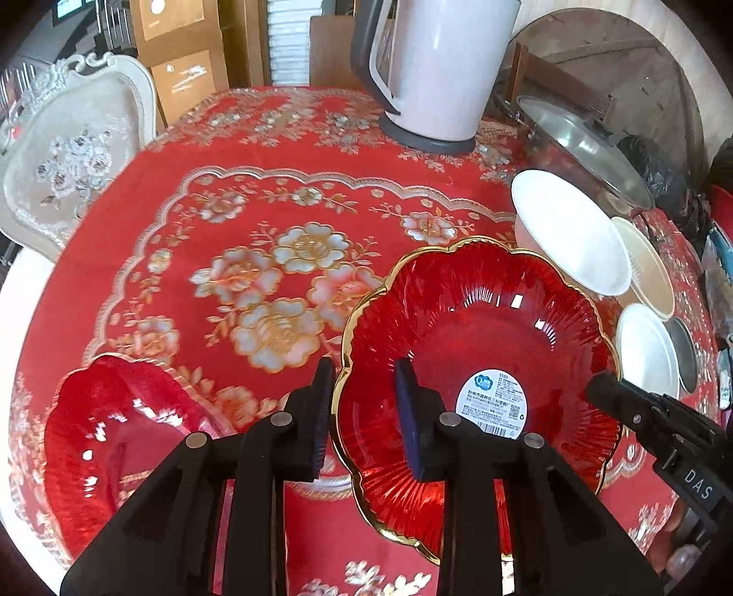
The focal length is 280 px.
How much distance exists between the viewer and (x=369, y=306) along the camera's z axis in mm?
119

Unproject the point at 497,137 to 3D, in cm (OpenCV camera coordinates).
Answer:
(21.9, -26.7, 36.9)

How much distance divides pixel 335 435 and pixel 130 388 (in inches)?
5.50

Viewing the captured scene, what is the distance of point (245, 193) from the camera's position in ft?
0.83

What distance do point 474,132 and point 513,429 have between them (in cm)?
35.1

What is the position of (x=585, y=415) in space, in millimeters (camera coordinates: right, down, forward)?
(125, 64, 112)

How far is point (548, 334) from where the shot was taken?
14.3 cm

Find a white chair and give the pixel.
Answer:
[69,160]

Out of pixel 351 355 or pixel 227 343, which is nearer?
pixel 351 355

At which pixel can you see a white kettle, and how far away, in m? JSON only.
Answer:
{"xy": [440, 68], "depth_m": 0.219}

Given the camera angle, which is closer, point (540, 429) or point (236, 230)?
point (540, 429)

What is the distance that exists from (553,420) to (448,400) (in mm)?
67

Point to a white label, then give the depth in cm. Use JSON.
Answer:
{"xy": [492, 403], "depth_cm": 12.9}

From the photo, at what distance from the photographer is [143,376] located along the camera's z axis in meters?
0.12

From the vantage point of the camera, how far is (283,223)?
0.775ft

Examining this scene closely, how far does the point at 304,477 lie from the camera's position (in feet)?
0.21

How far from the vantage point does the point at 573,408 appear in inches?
4.69

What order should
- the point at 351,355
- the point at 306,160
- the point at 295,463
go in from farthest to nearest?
the point at 306,160
the point at 351,355
the point at 295,463

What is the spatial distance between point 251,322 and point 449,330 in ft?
0.44

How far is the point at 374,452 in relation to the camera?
0.10m
